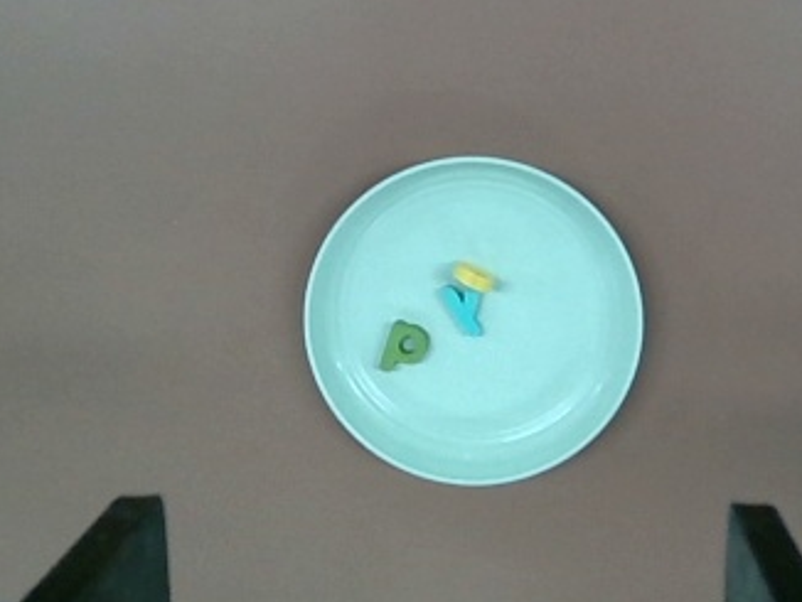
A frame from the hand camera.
**How far must the end effector move forward until its tips are level with the round pale mint-green plate at column 498, row 406 (cm)? No need to be exact. Just the number.**
41

